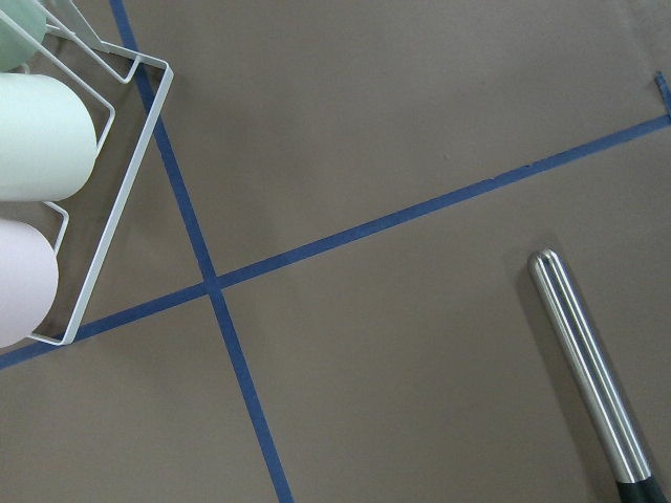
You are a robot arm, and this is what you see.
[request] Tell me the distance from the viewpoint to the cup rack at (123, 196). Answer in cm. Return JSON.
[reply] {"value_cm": 37.2}
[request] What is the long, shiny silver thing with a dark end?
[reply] A metal rod
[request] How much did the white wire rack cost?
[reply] I can't tell the rack's price from the photo.
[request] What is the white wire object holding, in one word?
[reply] Cups
